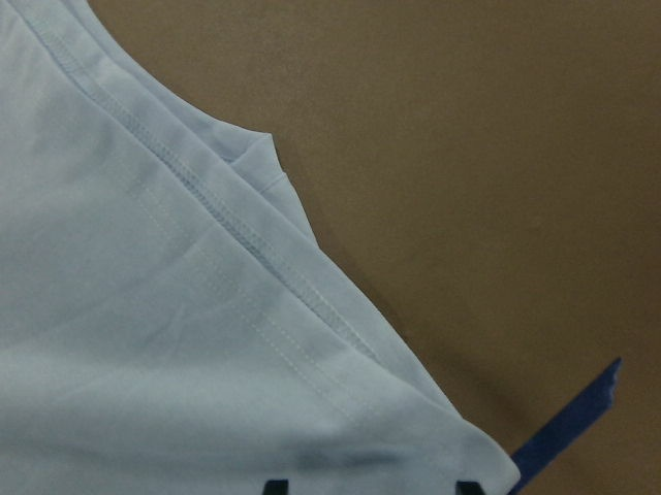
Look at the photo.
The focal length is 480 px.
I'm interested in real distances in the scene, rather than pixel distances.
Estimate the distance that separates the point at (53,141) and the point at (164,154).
Around 2 inches.
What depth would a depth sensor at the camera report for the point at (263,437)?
7 inches from the camera.
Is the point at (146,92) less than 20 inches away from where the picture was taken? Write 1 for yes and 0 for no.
1
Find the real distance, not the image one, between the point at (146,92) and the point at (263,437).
That's roughly 6 inches.
